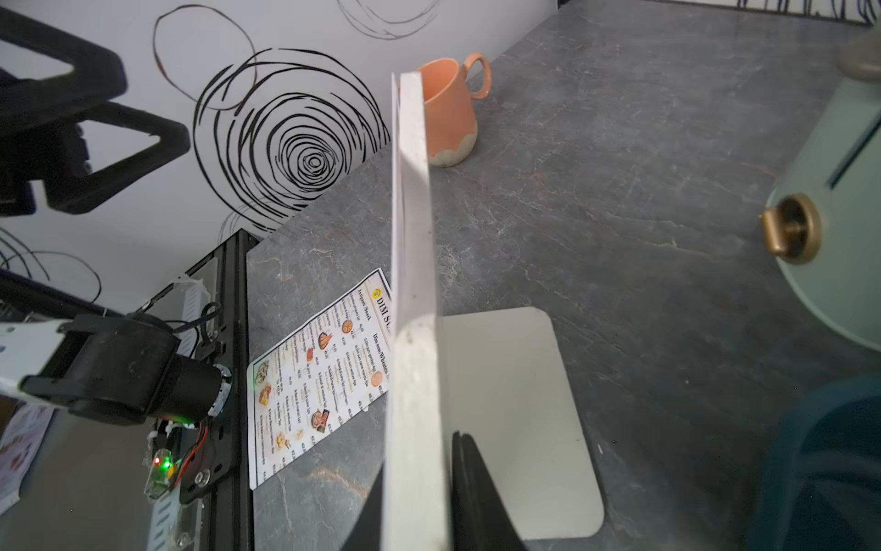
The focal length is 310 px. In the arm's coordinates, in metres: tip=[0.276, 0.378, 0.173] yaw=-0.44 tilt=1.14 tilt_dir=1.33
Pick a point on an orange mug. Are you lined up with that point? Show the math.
Orange mug: pixel (451, 121)
Where the gripper would land, going straight down: (524, 489)
Offset right in the picture ≈ -0.018 m
Offset up in the picture ≈ 0.346 m
Picture right, in the arm's axes = (cos(yaw), sin(yaw)) = (cos(-0.44), sin(-0.44)) = (0.905, -0.426)
Picture up, in the arm's axes = (-sin(yaw), cos(yaw)) = (0.426, 0.905)
Move = offset right · picture right + offset up · picture up = -0.018 · (0.905, -0.426) + 0.346 · (0.426, 0.905) = (0.131, 0.321) m
New position = tip + move = (0.276, 0.378) + (0.131, 0.321) = (0.407, 0.699) m
Distance to move = √(0.131² + 0.321²) = 0.347 m
Lined up (within 0.02 m)? 0.347 ≥ 0.02, so no
